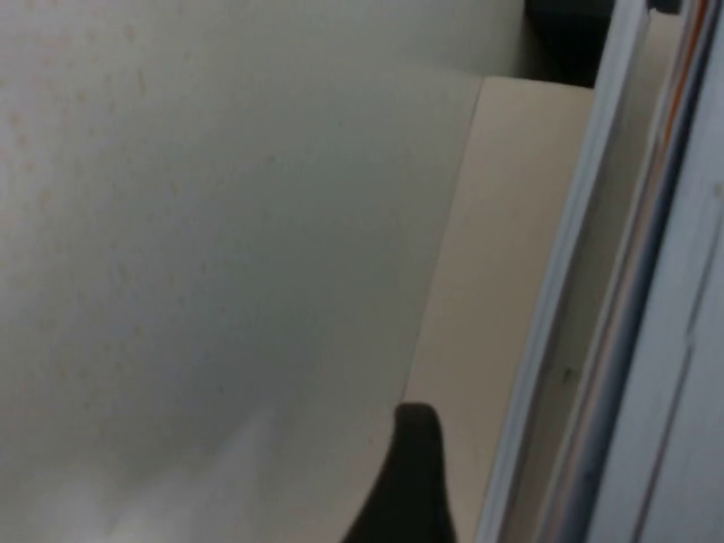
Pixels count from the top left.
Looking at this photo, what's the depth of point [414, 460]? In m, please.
0.091
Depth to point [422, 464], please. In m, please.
0.090
